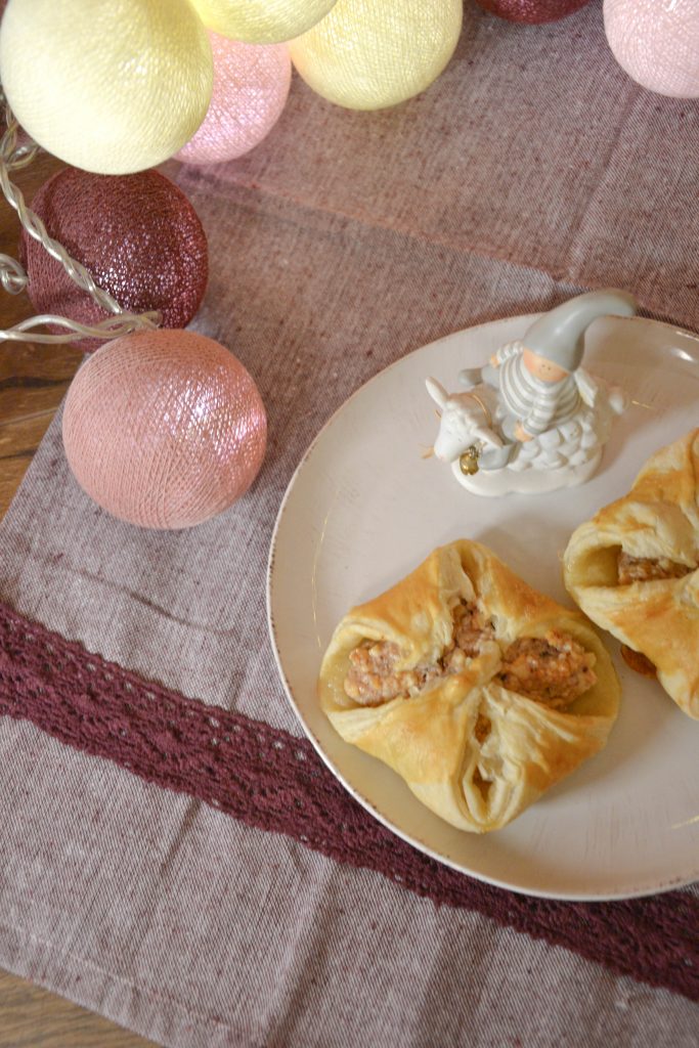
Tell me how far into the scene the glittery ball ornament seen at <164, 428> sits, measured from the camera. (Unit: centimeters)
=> The depth is 46.9 cm.
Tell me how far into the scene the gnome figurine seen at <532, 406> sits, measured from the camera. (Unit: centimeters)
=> The depth is 44.7 cm.
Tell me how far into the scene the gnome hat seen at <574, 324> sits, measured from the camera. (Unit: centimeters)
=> The depth is 41.8 cm.
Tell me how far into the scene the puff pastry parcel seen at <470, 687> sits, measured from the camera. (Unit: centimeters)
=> The depth is 45.6 cm.
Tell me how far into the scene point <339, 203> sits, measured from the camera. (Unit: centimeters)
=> The depth is 56.7 cm.
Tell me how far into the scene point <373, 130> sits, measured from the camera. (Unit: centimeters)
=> The depth is 57.6 cm.
